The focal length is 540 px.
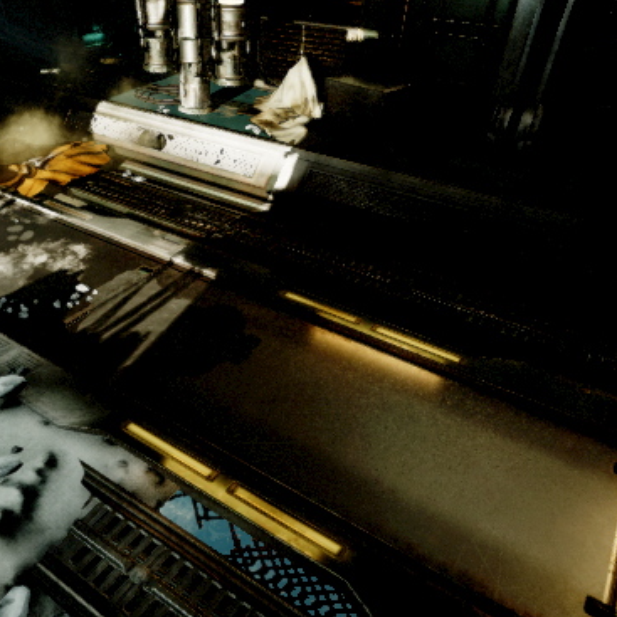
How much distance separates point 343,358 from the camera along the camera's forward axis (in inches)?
146

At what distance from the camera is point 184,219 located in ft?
17.1

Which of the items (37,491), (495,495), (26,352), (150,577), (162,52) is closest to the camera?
(150,577)

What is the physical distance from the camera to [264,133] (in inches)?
241

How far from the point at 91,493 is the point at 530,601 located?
2.13m

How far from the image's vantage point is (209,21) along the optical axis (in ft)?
21.4

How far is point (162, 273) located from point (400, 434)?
2393 millimetres

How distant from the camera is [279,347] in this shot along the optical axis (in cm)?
375

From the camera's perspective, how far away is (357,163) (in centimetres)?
553

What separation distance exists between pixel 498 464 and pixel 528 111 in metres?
4.28

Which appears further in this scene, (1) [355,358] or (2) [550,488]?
(1) [355,358]

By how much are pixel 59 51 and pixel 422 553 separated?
32.3 feet

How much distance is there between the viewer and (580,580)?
2.53 metres

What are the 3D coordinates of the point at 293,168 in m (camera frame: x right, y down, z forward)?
(-0.19, -1.42, 5.73)

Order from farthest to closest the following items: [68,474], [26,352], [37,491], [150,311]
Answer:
[150,311] → [26,352] → [68,474] → [37,491]

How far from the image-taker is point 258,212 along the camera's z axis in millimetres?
5506

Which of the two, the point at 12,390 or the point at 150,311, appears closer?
the point at 12,390

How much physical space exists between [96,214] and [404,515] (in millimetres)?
4024

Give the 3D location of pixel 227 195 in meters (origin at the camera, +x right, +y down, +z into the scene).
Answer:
(-0.89, -1.18, 5.79)

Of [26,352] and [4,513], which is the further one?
[26,352]

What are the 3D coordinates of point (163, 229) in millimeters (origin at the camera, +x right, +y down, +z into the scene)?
(-1419, -754, 5162)

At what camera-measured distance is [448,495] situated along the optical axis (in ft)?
9.35

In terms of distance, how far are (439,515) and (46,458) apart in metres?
2.06
